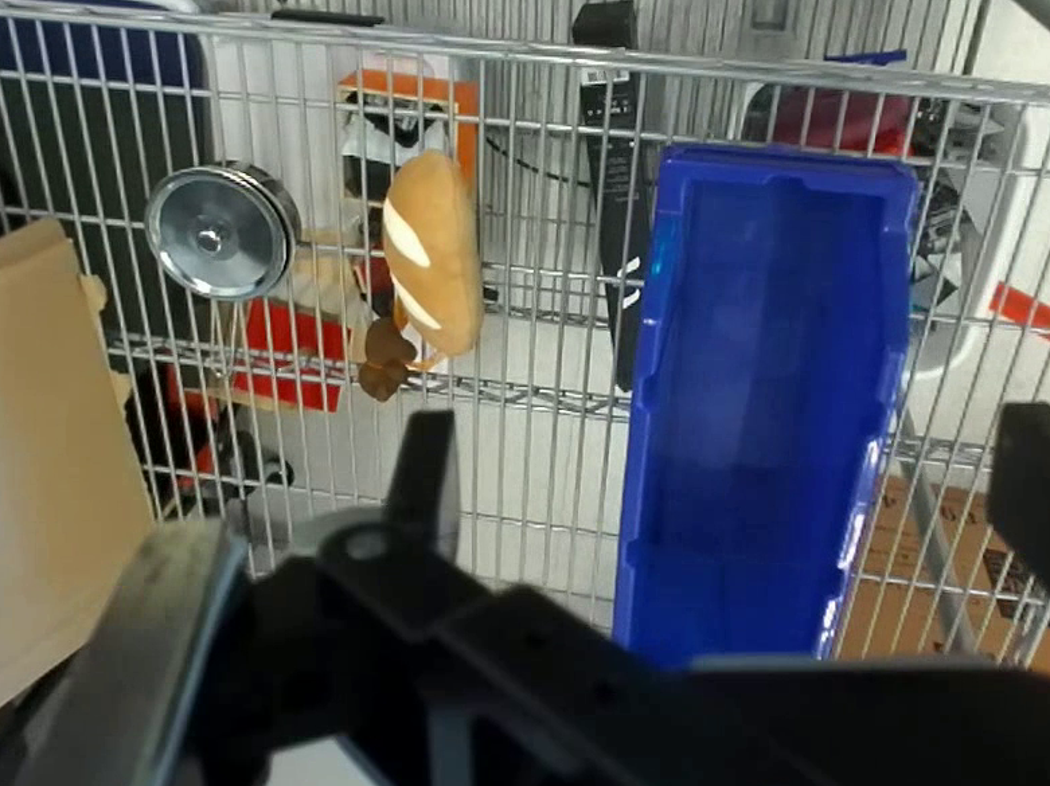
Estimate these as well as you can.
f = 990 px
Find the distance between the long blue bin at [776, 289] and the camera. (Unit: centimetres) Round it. About 63 centimetres.
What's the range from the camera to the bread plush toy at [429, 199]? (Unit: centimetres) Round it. About 60 centimetres.
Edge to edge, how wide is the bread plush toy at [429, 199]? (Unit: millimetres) About 58 millimetres.
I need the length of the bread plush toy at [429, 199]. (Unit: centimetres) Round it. About 13 centimetres.
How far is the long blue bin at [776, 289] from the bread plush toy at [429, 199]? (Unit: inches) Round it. About 9 inches.
